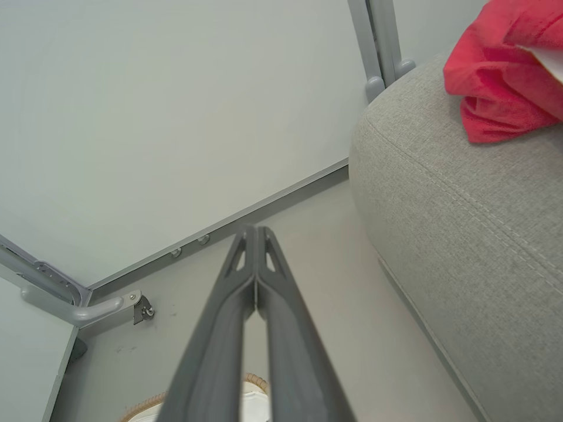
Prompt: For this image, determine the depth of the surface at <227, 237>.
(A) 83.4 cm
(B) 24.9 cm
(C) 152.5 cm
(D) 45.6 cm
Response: A

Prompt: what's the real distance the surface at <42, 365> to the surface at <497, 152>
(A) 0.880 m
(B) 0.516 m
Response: A

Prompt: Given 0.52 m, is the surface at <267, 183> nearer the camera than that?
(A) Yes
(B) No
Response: B

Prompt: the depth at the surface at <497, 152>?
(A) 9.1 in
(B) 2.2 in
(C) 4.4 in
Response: A

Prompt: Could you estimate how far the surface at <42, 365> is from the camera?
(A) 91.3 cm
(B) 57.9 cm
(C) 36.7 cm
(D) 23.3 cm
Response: B

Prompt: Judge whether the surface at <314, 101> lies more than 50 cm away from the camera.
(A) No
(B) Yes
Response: B

